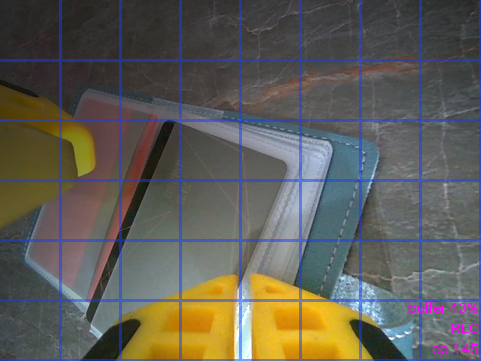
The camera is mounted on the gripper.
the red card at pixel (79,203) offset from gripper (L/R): 8.0 centimetres to the left.
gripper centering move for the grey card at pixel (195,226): 1.8 centimetres to the left and 1.0 centimetres up.
